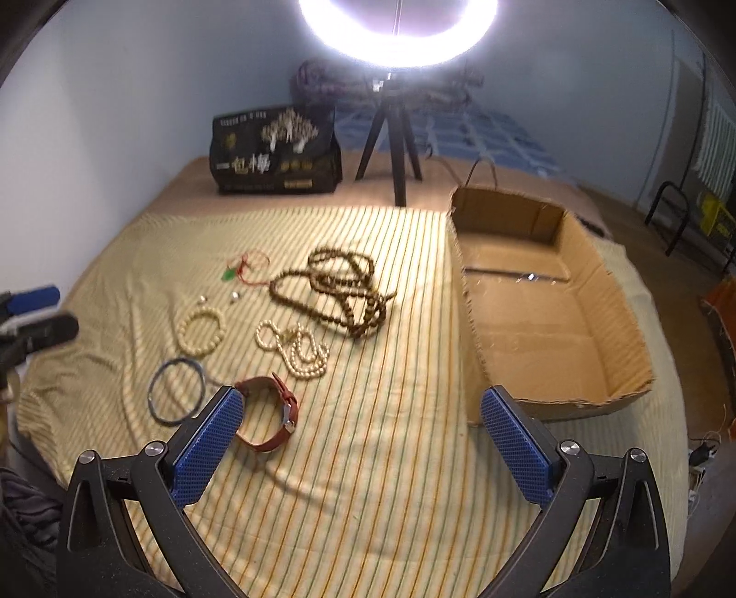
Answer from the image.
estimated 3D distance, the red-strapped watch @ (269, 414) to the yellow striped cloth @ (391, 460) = 10.0 cm
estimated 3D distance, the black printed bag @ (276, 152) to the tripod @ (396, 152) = 19.1 cm
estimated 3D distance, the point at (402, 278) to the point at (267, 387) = 17.0 cm
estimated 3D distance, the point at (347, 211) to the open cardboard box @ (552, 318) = 29.2 cm
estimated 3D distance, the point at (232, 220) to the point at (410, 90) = 94.6 cm
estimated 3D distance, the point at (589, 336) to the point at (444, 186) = 33.5 cm
